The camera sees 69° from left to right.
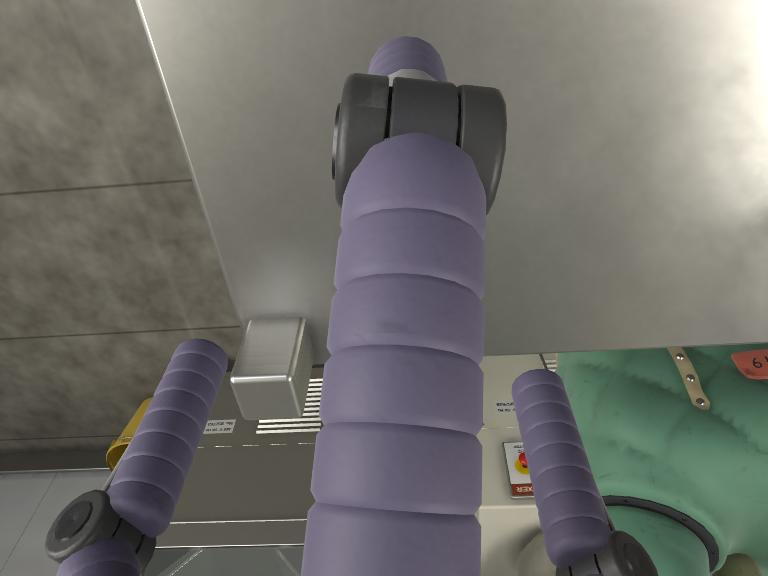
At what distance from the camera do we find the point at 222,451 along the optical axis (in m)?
1.759

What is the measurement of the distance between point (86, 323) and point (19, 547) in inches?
38.23

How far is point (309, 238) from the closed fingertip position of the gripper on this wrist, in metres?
0.178

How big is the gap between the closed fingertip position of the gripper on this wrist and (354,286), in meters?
0.085

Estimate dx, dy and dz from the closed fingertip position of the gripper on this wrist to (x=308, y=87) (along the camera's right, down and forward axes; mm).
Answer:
(-33, -95, 122)

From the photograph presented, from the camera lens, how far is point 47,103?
1.585 metres

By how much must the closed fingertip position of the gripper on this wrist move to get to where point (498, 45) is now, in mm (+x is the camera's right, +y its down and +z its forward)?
(50, -108, 109)

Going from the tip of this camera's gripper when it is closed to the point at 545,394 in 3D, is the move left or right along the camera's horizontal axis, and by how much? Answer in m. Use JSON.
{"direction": "right", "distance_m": 0.041}

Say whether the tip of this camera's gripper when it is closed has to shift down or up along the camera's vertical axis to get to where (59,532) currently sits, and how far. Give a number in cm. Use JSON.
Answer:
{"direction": "down", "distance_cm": 4.2}

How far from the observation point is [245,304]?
13.02 inches

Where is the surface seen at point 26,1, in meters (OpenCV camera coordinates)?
(-0.917, -0.735, 1.426)

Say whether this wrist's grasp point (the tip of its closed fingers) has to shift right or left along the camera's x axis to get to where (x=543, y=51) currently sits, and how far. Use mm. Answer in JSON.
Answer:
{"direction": "right", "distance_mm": 70}

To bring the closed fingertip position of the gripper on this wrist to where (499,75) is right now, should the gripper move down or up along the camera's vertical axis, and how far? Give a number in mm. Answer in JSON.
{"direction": "up", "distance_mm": 98}

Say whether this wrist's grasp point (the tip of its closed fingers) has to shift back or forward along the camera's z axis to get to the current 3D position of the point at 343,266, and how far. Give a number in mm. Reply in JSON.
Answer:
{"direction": "back", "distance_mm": 82}

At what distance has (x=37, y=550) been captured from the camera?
7.216 feet

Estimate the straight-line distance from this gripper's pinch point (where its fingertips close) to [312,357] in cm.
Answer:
22.6

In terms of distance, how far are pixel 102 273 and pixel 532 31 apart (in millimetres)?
2006

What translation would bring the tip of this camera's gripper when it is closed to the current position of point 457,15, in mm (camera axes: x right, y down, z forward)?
(32, -118, 102)

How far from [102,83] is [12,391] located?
149.0cm

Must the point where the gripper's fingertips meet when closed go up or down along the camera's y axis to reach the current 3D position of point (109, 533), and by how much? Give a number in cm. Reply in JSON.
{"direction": "down", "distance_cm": 4.3}
